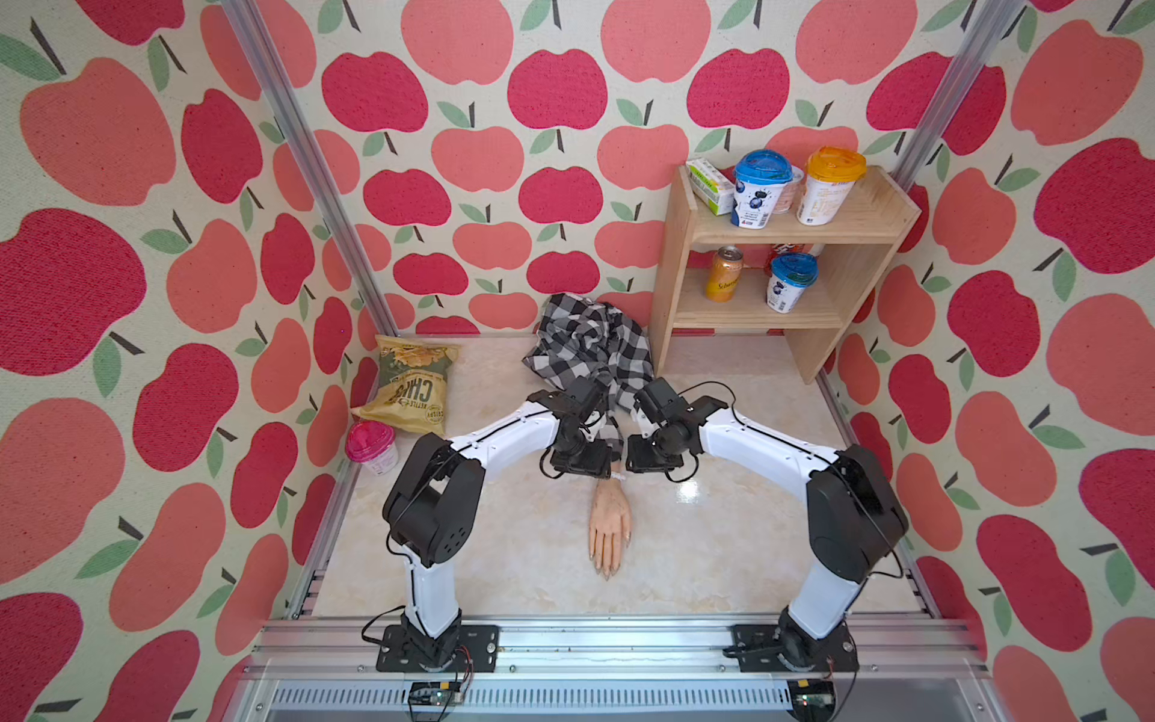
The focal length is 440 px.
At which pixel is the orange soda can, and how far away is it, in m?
(725, 266), 0.932 m
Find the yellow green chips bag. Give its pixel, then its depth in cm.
(412, 375), 104.1 cm
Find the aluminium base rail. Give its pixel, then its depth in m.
(556, 662), 0.752 m
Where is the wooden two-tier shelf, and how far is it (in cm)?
(868, 220), 82.9 cm
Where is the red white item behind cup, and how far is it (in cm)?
(814, 249), 106.5 cm
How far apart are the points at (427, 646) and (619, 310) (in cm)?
84.0
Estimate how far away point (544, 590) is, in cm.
82.1
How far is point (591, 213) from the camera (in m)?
1.00
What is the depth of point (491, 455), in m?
0.54
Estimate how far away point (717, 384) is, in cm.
78.4
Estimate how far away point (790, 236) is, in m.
0.80
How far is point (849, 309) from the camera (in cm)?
93.9
